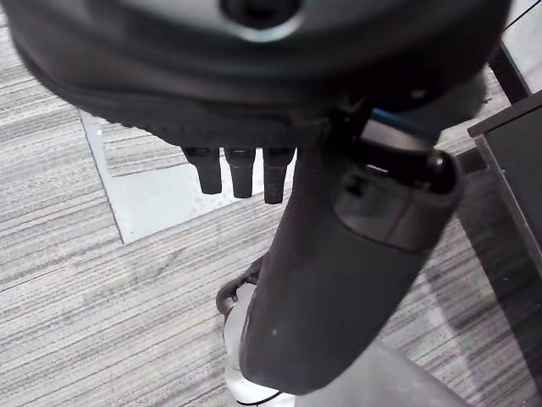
Which one's further back, the spot at (x=330, y=302) or the spot at (x=418, y=376)? spot at (x=418, y=376)
What's the camera depth reading for the spot at (x=38, y=318) in centimetres? 46.1
From the camera's point of view, how much farther is the spot at (x=103, y=240) than the spot at (x=383, y=268) in centimetres? 44.0
Distance from camera to the spot at (x=256, y=244): does it exceed 30 cm? Reply YES or NO. YES
